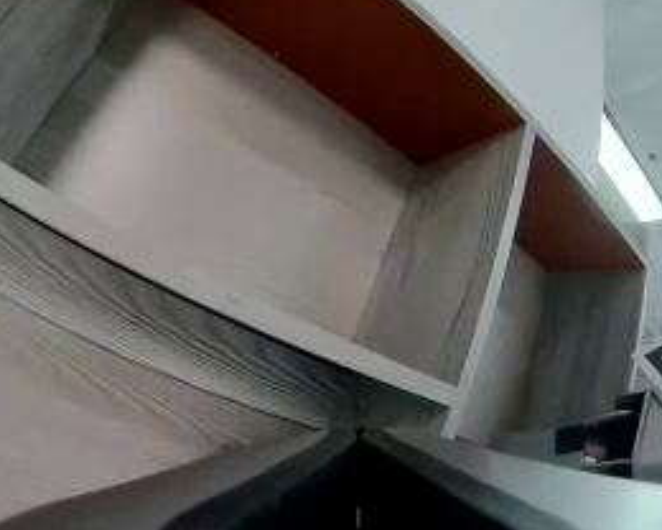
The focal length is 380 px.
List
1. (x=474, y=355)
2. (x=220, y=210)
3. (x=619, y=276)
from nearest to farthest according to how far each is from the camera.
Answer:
(x=474, y=355) < (x=220, y=210) < (x=619, y=276)

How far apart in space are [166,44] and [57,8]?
118 millimetres

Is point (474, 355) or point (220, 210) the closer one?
point (474, 355)

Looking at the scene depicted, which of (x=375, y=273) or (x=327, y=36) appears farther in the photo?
(x=375, y=273)

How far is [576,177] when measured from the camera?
0.288m

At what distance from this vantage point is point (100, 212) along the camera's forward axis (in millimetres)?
251

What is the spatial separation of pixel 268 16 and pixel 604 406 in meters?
0.478

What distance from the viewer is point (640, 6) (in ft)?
3.856

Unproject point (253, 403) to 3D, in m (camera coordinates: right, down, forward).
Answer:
(-0.060, 0.106, 0.284)

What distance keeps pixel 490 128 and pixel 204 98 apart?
0.759ft

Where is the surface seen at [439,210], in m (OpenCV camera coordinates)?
(0.090, -0.045, 0.309)

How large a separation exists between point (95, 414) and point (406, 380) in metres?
0.210

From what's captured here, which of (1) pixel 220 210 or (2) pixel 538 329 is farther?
(2) pixel 538 329

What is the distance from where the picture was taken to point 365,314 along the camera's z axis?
33.2cm

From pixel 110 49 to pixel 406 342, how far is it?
1.038 ft

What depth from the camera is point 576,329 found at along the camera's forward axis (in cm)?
39.7

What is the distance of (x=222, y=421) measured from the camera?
0.900 feet

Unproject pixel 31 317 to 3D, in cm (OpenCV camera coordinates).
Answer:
(-19.9, 3.7, 22.3)

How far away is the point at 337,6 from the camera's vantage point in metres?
0.234

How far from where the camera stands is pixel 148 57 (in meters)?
0.266

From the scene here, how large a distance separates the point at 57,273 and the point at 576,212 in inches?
17.10

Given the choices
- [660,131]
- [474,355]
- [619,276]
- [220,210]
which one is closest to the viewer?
[474,355]

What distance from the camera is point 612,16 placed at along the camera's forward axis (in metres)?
1.291
